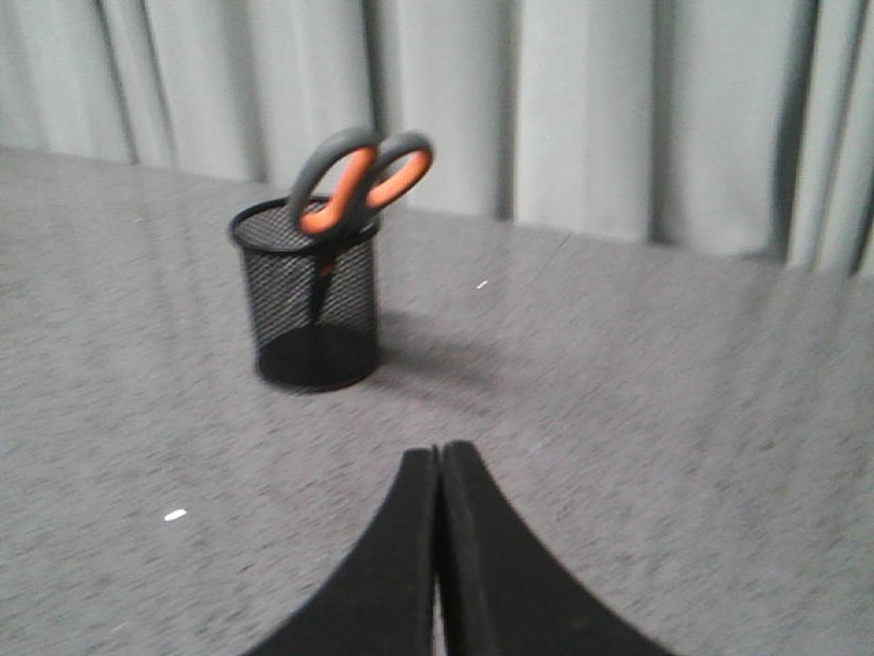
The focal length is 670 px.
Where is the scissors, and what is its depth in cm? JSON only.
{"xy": [358, 179], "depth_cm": 33.1}
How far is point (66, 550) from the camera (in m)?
0.305
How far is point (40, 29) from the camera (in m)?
0.811
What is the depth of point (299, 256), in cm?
36.3
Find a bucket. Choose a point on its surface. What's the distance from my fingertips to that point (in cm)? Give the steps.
Where the fingertips would meet: pixel (446, 495), depth ≈ 11.7 cm
Bucket: pixel (317, 315), depth ≈ 38.7 cm
Forward = object depth - fingertip depth = 38.7 - 11.7 = 27.0 cm
Right of the fingertips ≈ -7.3 cm
Down from the fingertips ≈ -3.1 cm
Straight-line distance = sqrt(forward^2 + right^2 + down^2) = sqrt(27.0^2 + (-7.3)^2 + (-3.1)^2) = 28.1 cm
